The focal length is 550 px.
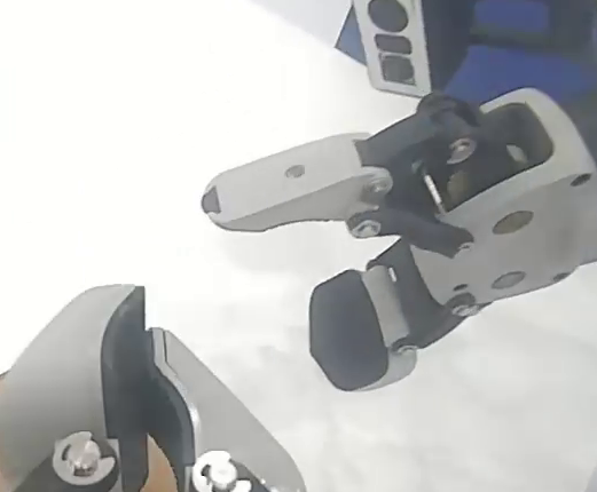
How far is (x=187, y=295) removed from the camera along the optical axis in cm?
30.3

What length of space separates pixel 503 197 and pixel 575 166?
0.066 ft

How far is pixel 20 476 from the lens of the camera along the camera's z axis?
0.295 ft

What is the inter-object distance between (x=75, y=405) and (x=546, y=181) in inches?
5.99

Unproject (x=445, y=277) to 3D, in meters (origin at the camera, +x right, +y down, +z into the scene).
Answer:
(0.053, 0.012, 0.222)

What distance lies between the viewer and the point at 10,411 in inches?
3.69

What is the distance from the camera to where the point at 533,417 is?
0.329 m

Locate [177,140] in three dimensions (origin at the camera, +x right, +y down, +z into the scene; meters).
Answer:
(-0.086, -0.076, 0.400)

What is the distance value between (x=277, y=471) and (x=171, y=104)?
0.380 metres

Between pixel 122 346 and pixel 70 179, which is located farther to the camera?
pixel 70 179

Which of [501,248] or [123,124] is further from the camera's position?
[123,124]

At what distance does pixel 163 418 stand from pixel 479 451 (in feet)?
0.782

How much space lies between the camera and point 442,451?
28.9 cm

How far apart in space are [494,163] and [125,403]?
134mm

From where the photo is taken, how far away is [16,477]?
90mm

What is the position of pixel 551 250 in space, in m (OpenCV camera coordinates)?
(0.085, 0.003, 0.215)

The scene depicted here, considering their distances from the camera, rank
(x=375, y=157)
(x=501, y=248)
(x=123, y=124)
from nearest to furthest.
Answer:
(x=375, y=157) → (x=501, y=248) → (x=123, y=124)

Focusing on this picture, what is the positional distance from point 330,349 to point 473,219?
0.102m

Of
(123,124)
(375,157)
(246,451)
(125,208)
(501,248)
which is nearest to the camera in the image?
(246,451)

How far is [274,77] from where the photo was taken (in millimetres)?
504

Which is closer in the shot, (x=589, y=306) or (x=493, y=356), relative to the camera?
(x=493, y=356)

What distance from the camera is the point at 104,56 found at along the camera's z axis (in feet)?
1.470

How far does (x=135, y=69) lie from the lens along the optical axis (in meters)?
0.450
